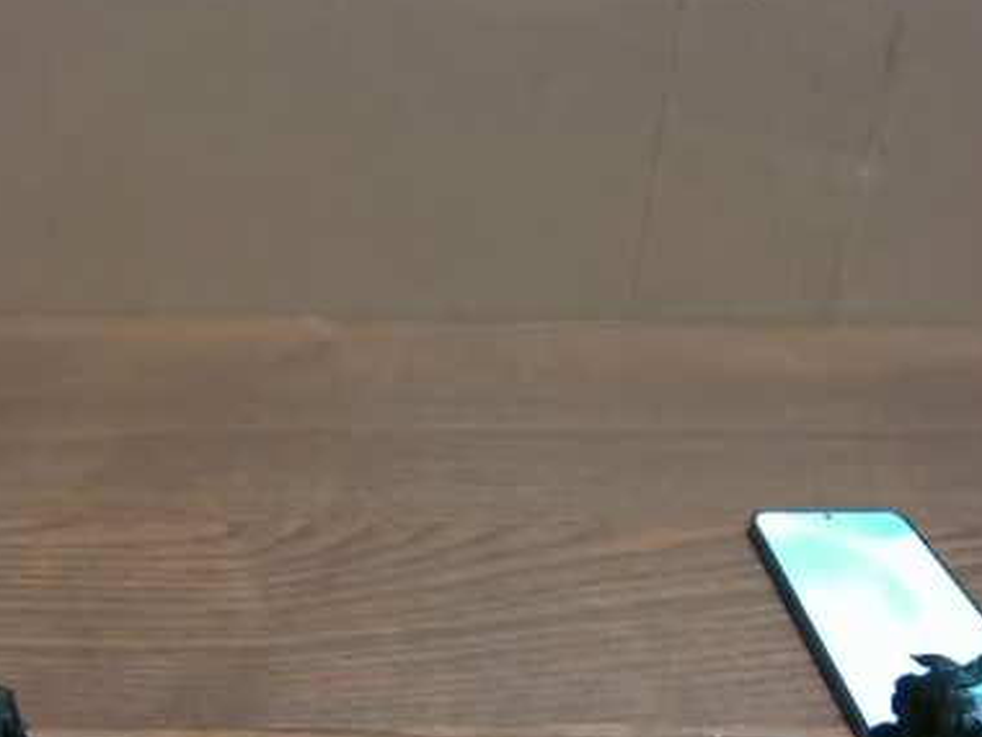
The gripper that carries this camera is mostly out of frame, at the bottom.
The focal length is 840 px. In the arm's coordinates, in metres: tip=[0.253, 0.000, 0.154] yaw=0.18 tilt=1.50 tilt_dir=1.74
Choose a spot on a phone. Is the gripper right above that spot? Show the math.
Phone: at (879, 603)
Where the gripper would land: below the image
Error right in the image: about 0.192 m
Error up in the image: about 0.199 m
Image right, in the arm's axes = (cos(yaw), sin(yaw)) = (cos(0.18), sin(0.18)) = (0.984, 0.179)
Image up, in the arm's axes = (-sin(yaw), cos(yaw)) = (-0.179, 0.984)
Move = error right * image right + error up * image up = 0.192 * (0.984, 0.179) + 0.199 * (-0.179, 0.984) = (0.153, 0.230) m
New position = tip + move = (0.253, 0.000) + (0.153, 0.230) = (0.406, 0.230) m
Length of the move = sqrt(0.153^2 + 0.230^2) = 0.276 m
Lined up (within 0.02 m)? 0.276 >= 0.02, so no
